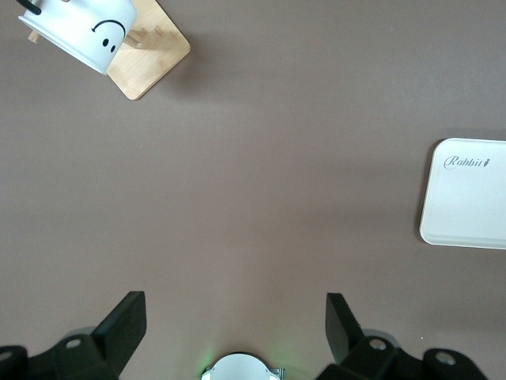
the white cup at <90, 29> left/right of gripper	Left
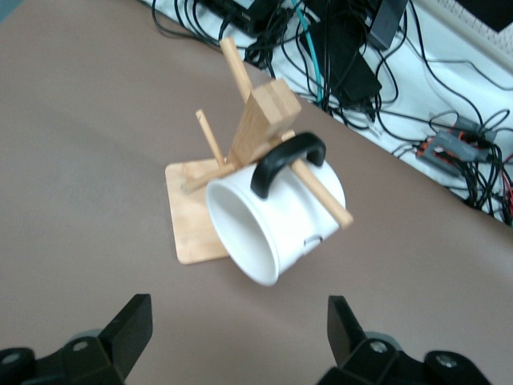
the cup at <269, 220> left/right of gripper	Right
